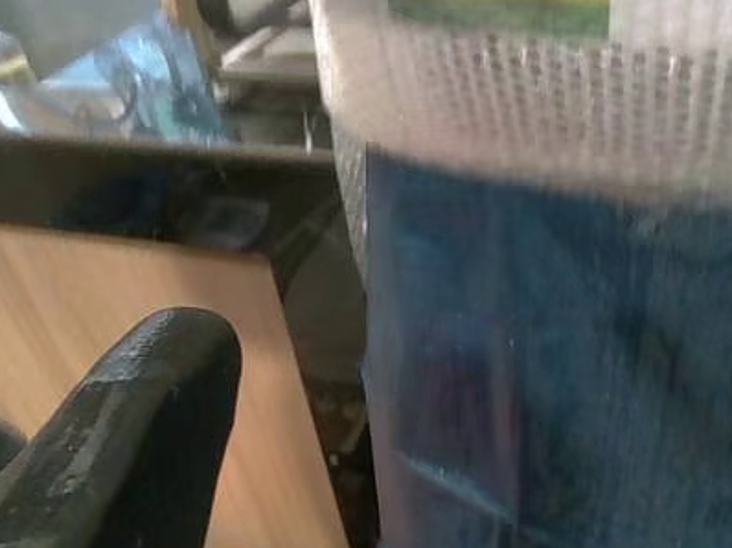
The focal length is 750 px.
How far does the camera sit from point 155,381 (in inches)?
2.98

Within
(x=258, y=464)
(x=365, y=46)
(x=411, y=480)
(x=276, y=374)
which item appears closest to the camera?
(x=365, y=46)

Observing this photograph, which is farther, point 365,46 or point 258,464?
point 258,464

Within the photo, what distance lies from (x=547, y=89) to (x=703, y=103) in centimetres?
5.2

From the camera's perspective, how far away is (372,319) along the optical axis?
0.416 m

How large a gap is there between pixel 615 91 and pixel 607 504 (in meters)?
0.205

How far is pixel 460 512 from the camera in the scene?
16.22 inches

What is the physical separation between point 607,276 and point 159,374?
0.248m

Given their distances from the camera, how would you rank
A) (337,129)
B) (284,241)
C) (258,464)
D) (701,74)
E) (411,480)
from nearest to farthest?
(701,74) → (337,129) → (411,480) → (284,241) → (258,464)

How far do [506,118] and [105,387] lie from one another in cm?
22.1

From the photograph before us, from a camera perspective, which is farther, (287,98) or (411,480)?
(287,98)

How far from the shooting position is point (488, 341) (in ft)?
1.133

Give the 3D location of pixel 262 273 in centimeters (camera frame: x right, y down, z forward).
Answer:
(-7.6, 0.0, 55.5)

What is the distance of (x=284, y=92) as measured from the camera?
55.3 cm

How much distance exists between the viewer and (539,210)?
293mm

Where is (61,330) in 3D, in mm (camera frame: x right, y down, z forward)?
(-286, 54, 722)

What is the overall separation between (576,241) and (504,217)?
31mm

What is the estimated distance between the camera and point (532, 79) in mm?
253

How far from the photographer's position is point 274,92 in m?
0.556

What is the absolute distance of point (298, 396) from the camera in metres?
0.631

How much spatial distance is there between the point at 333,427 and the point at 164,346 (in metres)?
0.588

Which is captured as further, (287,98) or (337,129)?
(287,98)

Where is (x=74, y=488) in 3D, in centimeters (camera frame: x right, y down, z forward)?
(-2.4, 1.8, 6.3)
